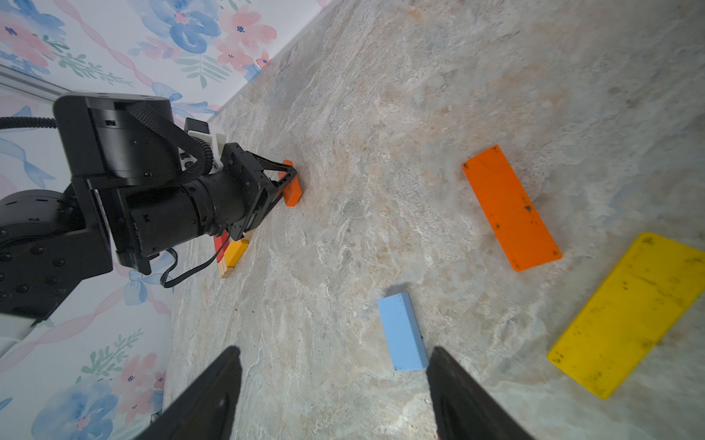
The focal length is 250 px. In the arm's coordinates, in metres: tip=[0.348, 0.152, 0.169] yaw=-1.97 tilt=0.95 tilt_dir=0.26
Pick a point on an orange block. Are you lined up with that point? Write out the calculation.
Orange block: pixel (520, 230)
Spot straight below the gripper: (458, 319)
Offset right in the image ≈ 0.053 m
Offset up in the image ≈ 0.064 m
Image right, in the arm's axes = (cos(yaw), sin(yaw)) = (cos(-1.97), sin(-1.97)) = (-0.389, -0.921)
Image up, in the arm's axes = (-sin(yaw), cos(yaw)) = (0.921, -0.389)
Move = offset right × image right + offset up × image up = 0.053 × (-0.389, -0.921) + 0.064 × (0.921, -0.389) = (0.038, -0.074) m
Goal = tip + move = (0.348, 0.152) + (0.038, -0.074) = (0.386, 0.078) m
Length of the move = √(0.038² + (-0.074)²) = 0.083 m
Lined up (within 0.02 m)? 0.083 ≥ 0.02, so no
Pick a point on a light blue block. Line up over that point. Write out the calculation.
Light blue block: pixel (407, 352)
Spot straight below the gripper: (458, 319)
Offset right in the image ≈ -0.040 m
Offset up in the image ≈ -0.028 m
Image right, in the arm's axes = (cos(yaw), sin(yaw)) = (cos(-1.97), sin(-1.97)) = (-0.389, -0.921)
Image up, in the arm's axes = (-sin(yaw), cos(yaw)) = (0.921, -0.389)
Move = offset right × image right + offset up × image up = -0.040 × (-0.389, -0.921) + (-0.028) × (0.921, -0.389) = (-0.010, 0.048) m
Goal = tip + move = (0.348, 0.152) + (-0.010, 0.048) = (0.338, 0.200) m
Length of the move = √((-0.010)² + 0.048²) = 0.049 m
Already lined up (within 0.02 m)? 0.049 ≥ 0.02, so no
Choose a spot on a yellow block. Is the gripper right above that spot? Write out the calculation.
Yellow block: pixel (586, 349)
Spot straight below the gripper: (458, 319)
Offset right in the image ≈ 0.076 m
Offset up in the image ≈ -0.008 m
Image right, in the arm's axes = (cos(yaw), sin(yaw)) = (cos(-1.97), sin(-1.97)) = (-0.389, -0.921)
Image up, in the arm's axes = (-sin(yaw), cos(yaw)) = (0.921, -0.389)
Move = offset right × image right + offset up × image up = 0.076 × (-0.389, -0.921) + (-0.008) × (0.921, -0.389) = (-0.037, -0.067) m
Goal = tip + move = (0.348, 0.152) + (-0.037, -0.067) = (0.311, 0.085) m
Length of the move = √((-0.037)² + (-0.067)²) = 0.077 m
Lined up (within 0.02 m)? 0.077 ≥ 0.02, so no
